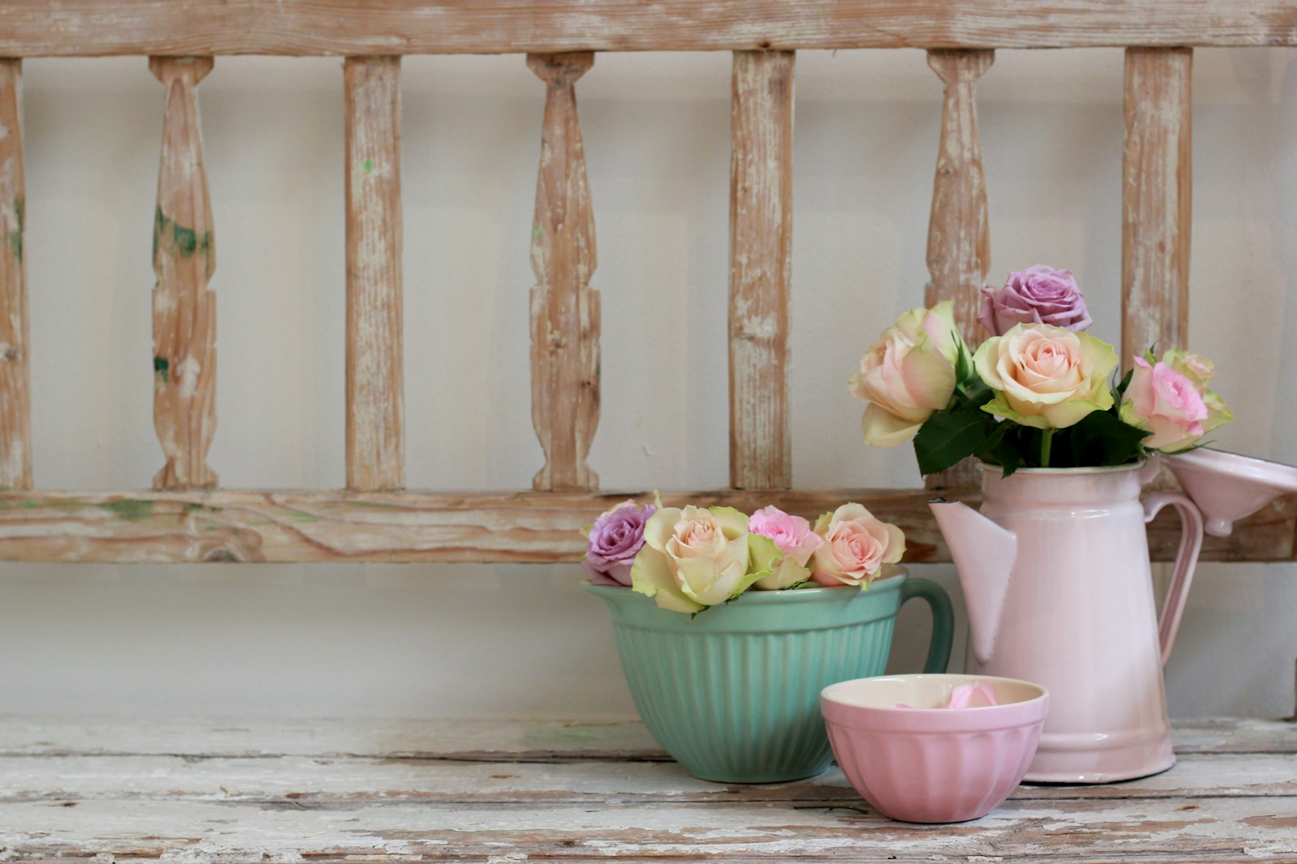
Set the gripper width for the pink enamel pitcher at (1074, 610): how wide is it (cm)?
18.0 cm.

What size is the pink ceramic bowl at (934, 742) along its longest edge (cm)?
10.5 cm.

